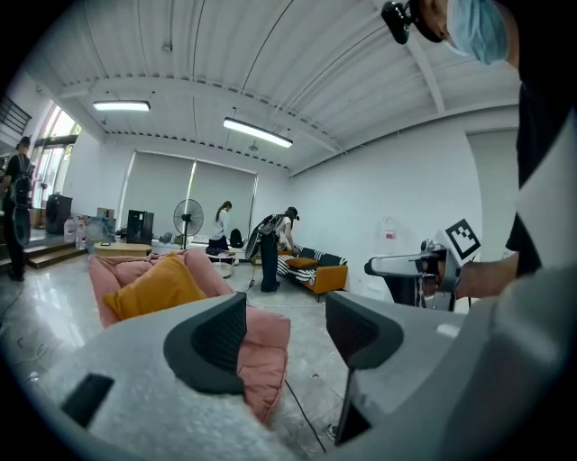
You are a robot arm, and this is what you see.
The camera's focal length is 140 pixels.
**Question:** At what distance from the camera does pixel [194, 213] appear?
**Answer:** Pixel [194, 213] lies at roughly 2.644 meters from the camera.

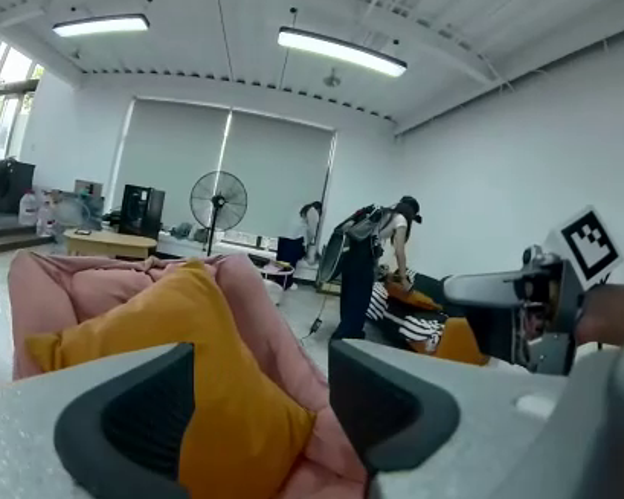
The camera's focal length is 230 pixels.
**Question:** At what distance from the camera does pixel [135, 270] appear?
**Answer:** Pixel [135, 270] lies at roughly 0.441 meters from the camera.

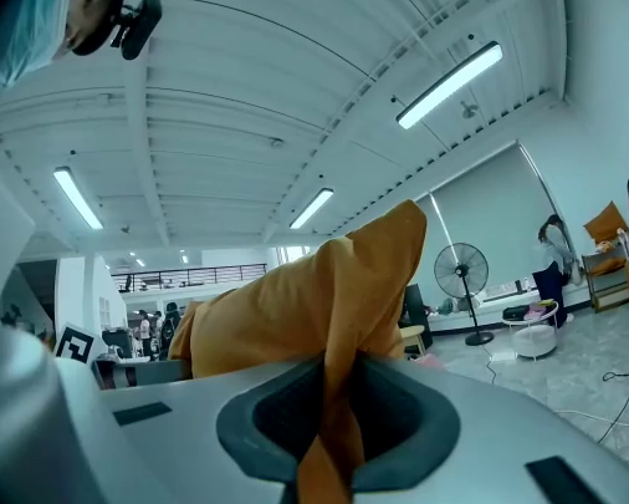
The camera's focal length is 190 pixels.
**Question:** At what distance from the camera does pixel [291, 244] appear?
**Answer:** Pixel [291, 244] lies at roughly 4.590 meters from the camera.

